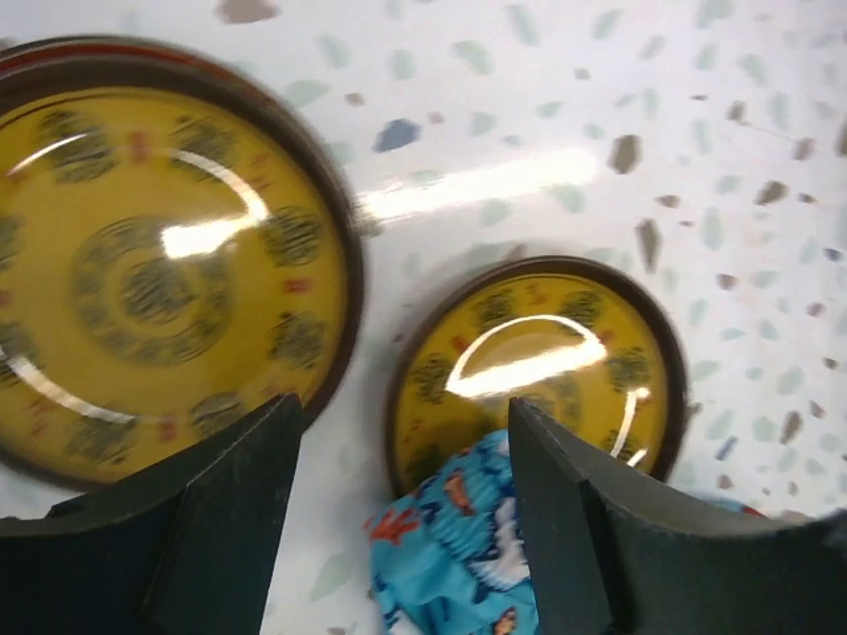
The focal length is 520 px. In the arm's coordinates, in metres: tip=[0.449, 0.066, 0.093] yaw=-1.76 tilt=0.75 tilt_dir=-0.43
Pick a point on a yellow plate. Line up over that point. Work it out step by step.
Yellow plate: at (560, 334)
Where the gripper would land: (371, 356)
Offset right in the image ~ 0.089 m
Offset up in the image ~ 0.008 m
Image right, in the arm's axes = (cos(yaw), sin(yaw)) = (cos(-1.76), sin(-1.76)) = (-0.188, -0.982)
Image up, in the arm's axes = (-sin(yaw), cos(yaw)) = (0.982, -0.188)
Move = offset right * image right + offset up * image up = 0.089 * (-0.188, -0.982) + 0.008 * (0.982, -0.188) = (-0.009, -0.089) m
New position = tip + move = (0.449, 0.066) + (-0.009, -0.089) = (0.440, -0.023) m
Length of the move = sqrt((-0.009)**2 + (-0.089)**2) = 0.089 m
Lined up already (within 0.02 m)? 0.089 >= 0.02, so no
